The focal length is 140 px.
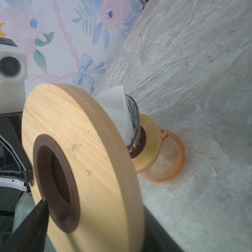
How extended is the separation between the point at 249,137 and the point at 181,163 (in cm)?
9.6

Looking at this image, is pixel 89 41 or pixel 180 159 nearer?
pixel 180 159

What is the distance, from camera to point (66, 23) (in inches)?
21.19

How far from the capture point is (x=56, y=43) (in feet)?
1.78

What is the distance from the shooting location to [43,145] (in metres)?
0.09

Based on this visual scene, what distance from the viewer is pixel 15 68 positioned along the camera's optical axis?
0.13 meters

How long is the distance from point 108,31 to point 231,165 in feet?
2.15

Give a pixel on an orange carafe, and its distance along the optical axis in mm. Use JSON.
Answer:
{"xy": [164, 161], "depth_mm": 319}

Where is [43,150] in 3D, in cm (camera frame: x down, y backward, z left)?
(1.7, -9.2, 6.0)

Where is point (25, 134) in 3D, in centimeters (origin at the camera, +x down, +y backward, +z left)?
(0.7, -10.4, 8.6)

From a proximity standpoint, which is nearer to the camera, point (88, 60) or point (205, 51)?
point (205, 51)

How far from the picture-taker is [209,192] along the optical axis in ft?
0.85

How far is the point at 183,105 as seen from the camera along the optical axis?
1.119 feet

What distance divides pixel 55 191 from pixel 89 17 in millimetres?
692

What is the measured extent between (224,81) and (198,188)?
187 millimetres

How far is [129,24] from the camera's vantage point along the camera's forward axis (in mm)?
700

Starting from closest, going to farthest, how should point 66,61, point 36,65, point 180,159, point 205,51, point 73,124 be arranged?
point 73,124, point 180,159, point 205,51, point 36,65, point 66,61

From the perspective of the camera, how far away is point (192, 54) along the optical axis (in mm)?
376

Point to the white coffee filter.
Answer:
(114, 102)
